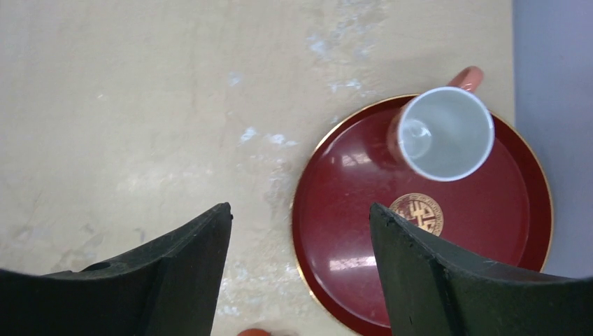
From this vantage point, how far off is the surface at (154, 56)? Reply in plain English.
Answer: The camera is separated from the surface at (154, 56) by 37.3 centimetres.
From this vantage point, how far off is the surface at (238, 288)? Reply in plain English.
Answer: The camera is separated from the surface at (238, 288) by 39.2 centimetres.
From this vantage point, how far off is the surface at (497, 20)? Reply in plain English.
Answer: The camera is separated from the surface at (497, 20) by 35.5 centimetres.
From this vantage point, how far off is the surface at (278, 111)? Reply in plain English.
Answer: The camera is separated from the surface at (278, 111) by 37.2 centimetres.
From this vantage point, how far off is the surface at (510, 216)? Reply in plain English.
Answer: The camera is separated from the surface at (510, 216) by 36.7 centimetres.
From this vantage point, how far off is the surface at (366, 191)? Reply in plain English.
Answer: The camera is separated from the surface at (366, 191) by 37.1 centimetres.
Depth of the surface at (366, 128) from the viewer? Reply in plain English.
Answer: The surface at (366, 128) sits 36.5 centimetres from the camera.
